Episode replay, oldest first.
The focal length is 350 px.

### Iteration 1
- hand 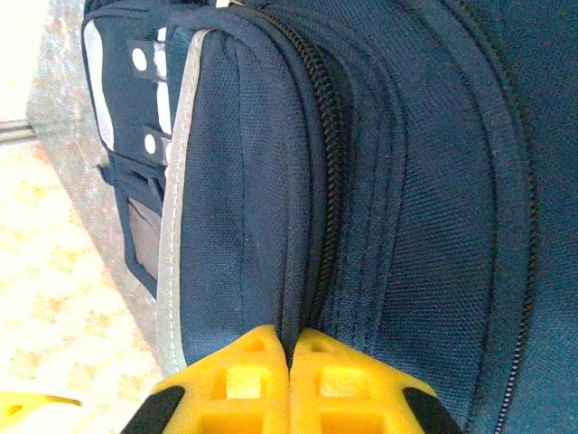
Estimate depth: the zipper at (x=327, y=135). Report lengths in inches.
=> 3.1
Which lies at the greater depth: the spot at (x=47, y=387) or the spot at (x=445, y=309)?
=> spot at (x=47, y=387)
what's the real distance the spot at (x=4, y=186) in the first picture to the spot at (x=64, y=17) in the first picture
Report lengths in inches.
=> 15.5

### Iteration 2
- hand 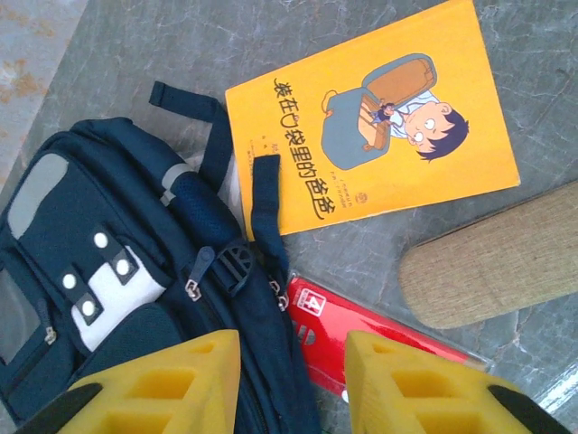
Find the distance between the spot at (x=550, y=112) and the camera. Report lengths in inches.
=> 9.5

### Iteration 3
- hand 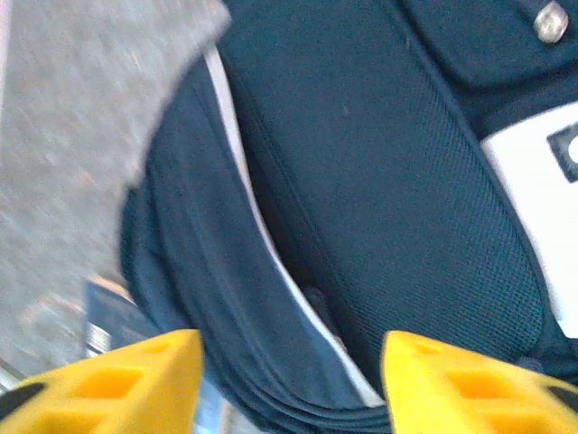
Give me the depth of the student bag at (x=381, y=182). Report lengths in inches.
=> 7.1
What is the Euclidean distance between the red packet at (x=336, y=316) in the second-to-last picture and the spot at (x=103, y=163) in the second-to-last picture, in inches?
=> 9.8

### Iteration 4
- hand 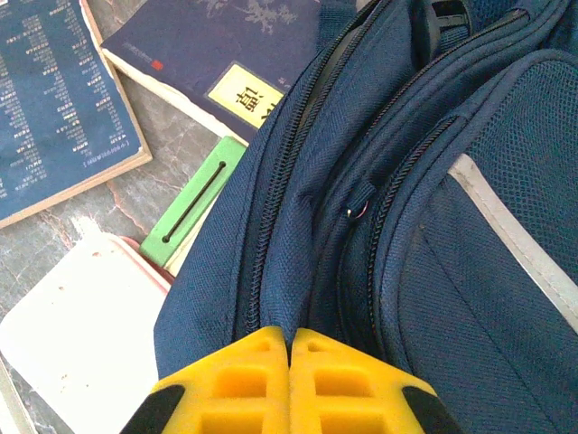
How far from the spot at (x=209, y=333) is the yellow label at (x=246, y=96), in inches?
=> 6.8
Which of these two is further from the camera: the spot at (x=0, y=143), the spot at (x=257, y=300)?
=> spot at (x=0, y=143)
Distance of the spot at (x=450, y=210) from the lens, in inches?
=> 4.7
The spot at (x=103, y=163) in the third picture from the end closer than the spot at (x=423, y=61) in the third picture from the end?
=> no

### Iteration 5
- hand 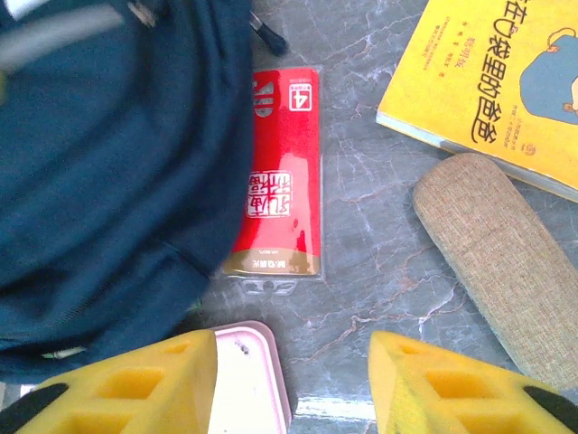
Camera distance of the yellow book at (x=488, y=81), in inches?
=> 9.7
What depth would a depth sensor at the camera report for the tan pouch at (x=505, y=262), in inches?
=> 8.4
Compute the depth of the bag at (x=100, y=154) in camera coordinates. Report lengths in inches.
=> 7.6

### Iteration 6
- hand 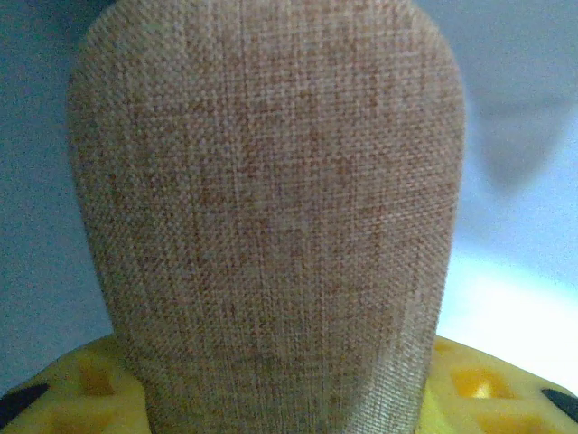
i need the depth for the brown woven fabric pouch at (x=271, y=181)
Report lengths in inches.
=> 2.0
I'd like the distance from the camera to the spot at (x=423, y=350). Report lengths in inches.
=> 2.4
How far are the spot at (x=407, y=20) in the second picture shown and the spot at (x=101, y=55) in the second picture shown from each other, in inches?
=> 13.6
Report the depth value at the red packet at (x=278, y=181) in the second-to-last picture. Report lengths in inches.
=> 10.8
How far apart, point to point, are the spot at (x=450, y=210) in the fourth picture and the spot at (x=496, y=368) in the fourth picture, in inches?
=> 2.3
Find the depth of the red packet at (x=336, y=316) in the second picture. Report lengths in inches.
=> 11.6
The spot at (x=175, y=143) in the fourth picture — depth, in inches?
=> 9.6
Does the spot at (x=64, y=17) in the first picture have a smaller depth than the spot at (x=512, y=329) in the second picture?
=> no
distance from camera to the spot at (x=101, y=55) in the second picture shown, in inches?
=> 16.2
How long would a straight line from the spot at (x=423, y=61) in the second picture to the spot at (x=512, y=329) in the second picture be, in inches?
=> 8.1
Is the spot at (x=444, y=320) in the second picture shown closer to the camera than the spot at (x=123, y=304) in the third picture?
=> yes
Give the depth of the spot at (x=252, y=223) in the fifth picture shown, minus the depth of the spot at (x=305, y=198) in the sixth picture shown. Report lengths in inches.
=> 8.7
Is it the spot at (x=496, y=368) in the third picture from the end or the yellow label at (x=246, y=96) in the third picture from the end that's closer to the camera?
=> spot at (x=496, y=368) in the third picture from the end
